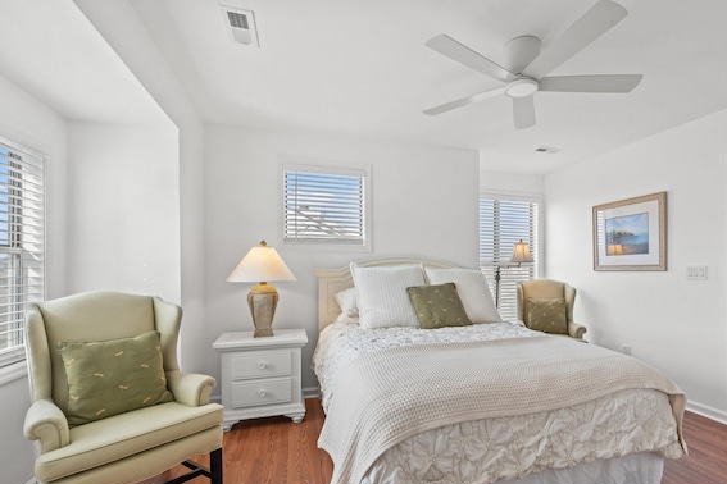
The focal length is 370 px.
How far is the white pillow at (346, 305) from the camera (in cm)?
319.0
